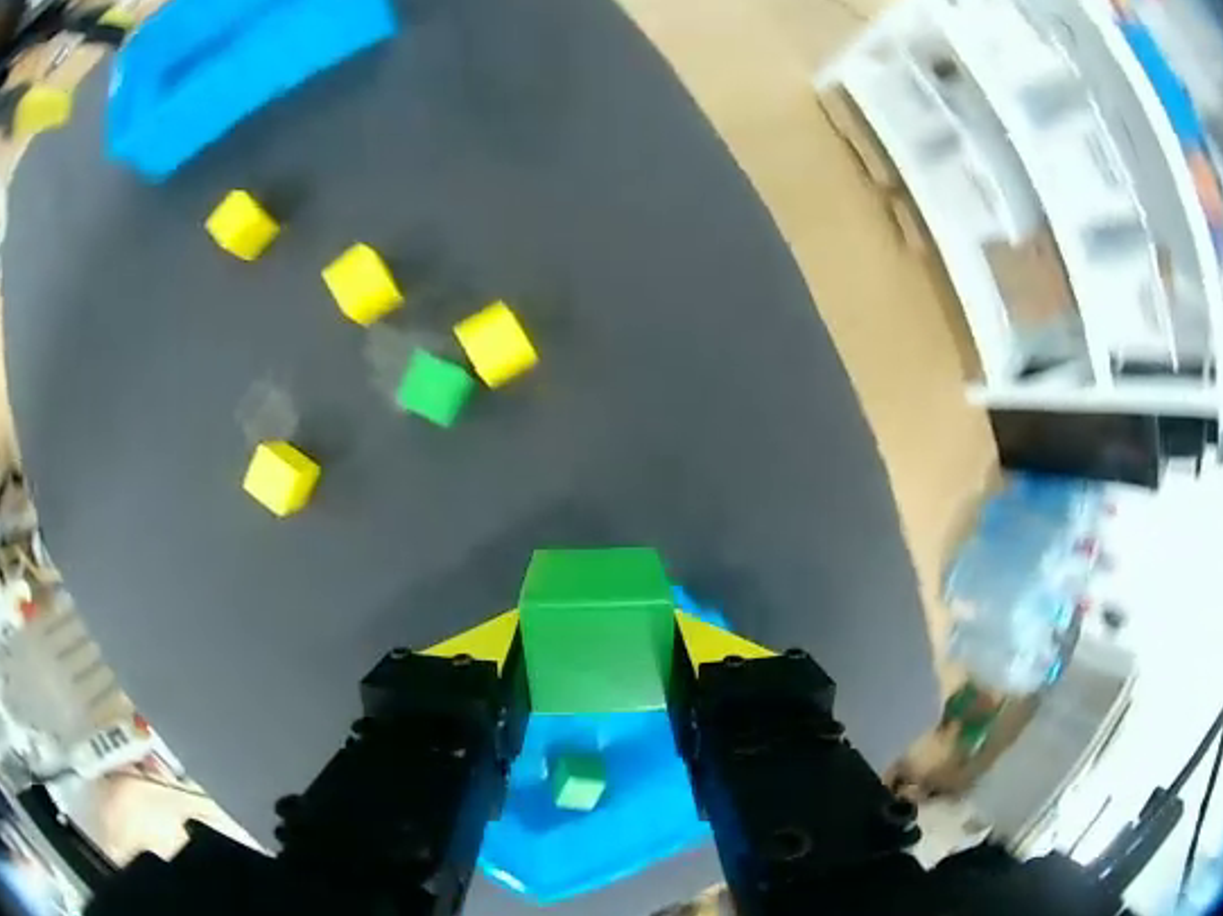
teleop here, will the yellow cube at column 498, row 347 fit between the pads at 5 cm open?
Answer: Yep.
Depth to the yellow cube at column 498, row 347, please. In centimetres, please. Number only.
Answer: 23.5
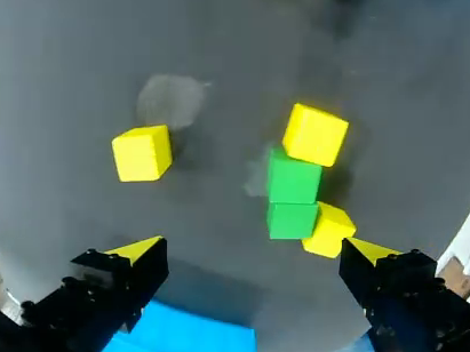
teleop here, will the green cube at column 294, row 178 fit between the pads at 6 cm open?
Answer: Yep.
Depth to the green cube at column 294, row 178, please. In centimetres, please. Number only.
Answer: 14.5
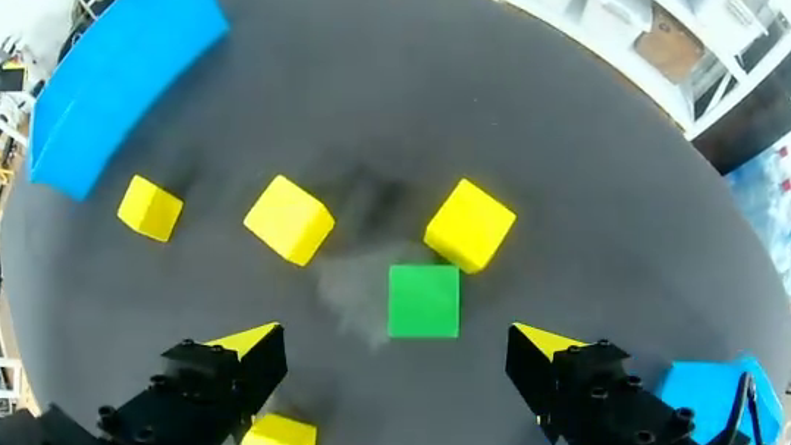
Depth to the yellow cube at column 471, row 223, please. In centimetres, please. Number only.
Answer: 13.0
